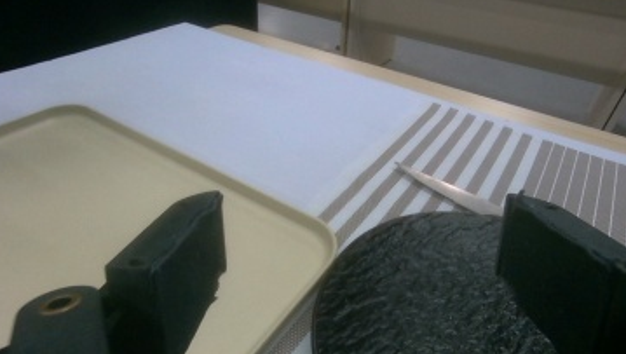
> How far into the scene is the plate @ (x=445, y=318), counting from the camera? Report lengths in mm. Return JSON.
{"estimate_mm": 236}
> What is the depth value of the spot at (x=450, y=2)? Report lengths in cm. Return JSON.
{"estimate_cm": 149.4}
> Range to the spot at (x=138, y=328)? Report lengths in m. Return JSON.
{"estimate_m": 0.066}
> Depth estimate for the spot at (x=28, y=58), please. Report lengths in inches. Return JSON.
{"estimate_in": 34.7}
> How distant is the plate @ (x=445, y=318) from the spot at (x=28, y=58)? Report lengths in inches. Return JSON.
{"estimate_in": 40.8}
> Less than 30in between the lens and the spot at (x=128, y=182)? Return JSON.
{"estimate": true}
